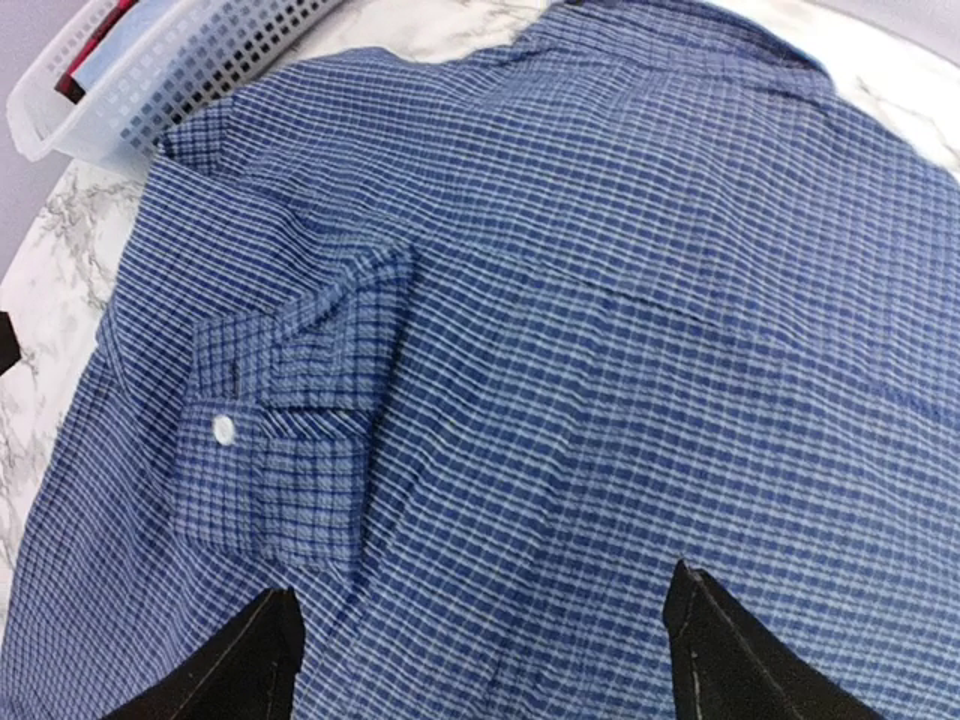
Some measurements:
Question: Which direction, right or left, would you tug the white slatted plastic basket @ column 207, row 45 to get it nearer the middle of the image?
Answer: right

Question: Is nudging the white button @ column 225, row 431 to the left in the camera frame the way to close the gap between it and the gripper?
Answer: no

